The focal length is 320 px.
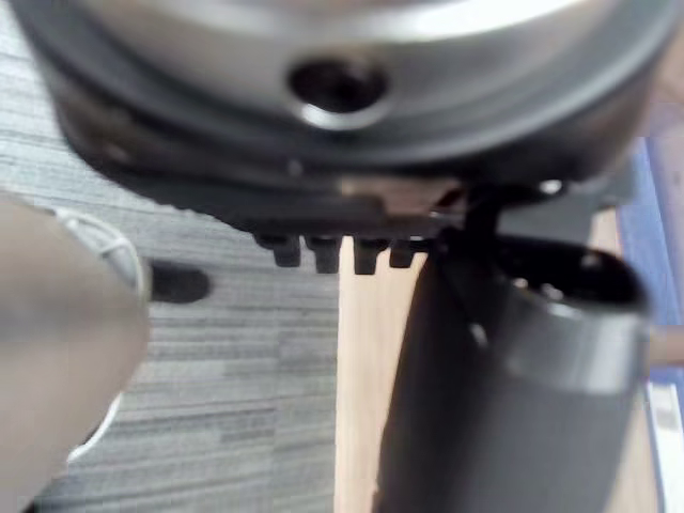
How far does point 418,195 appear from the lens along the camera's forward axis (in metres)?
0.06

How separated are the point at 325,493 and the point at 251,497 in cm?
13.9

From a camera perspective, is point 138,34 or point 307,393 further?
point 307,393

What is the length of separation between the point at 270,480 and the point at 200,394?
20.1 cm

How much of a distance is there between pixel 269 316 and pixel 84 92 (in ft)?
1.92

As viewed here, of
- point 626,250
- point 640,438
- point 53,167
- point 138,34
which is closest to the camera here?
point 138,34

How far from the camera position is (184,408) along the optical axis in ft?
1.71

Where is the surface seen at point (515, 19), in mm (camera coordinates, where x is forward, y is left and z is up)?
(40, -21, 33)

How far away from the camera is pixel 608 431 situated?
4.2 centimetres

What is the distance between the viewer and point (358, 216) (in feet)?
0.21

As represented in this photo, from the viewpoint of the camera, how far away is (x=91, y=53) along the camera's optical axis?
0.04 metres

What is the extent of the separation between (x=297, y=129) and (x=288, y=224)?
2.8 cm

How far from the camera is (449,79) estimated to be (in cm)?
4.3

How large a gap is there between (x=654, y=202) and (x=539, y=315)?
1.240 ft

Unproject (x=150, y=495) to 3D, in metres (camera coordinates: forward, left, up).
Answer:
(0.489, 0.318, -0.338)

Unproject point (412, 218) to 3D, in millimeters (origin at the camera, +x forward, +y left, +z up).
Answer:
(66, -12, 12)

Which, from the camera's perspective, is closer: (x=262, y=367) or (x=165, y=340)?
(x=165, y=340)

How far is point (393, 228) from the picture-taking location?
0.237ft

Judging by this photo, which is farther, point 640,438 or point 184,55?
point 640,438

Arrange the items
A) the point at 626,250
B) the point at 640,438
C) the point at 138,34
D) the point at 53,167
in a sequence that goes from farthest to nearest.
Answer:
the point at 53,167 > the point at 626,250 > the point at 640,438 > the point at 138,34

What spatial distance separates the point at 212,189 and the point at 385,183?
2.9 cm

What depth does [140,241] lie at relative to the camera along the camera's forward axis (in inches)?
20.65

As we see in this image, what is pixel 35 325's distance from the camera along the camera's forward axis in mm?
141
